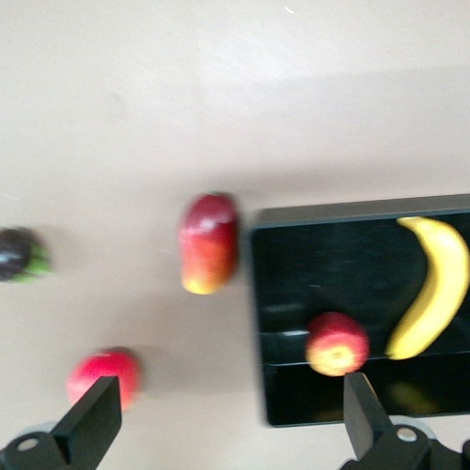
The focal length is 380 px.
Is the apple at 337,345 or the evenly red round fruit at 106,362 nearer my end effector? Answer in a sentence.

Between the evenly red round fruit at 106,362 and the apple at 337,345, the end-of-arm tool is nearest to the apple.

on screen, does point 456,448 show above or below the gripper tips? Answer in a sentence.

In the 2D image, point 456,448 is below the gripper tips.

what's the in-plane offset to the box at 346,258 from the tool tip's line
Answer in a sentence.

Depth aside, aligning with the box at 346,258 needs a move of 0.118 m to the right and 0.011 m up.

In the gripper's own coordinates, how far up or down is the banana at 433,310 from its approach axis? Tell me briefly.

Shift 0.050 m down.

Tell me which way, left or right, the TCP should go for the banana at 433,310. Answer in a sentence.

In the photo, the banana at 433,310 is found to the right of the gripper.

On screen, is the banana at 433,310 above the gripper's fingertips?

Yes.

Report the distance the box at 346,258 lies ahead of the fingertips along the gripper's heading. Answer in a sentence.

The approach-axis offset between the TCP and the box at 346,258 is 0.309 m.

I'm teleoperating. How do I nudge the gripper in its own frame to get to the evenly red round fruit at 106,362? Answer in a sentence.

Move 0.179 m to the left, 0.118 m down and 0.295 m forward.

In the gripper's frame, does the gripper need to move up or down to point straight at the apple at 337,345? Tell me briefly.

Move down.

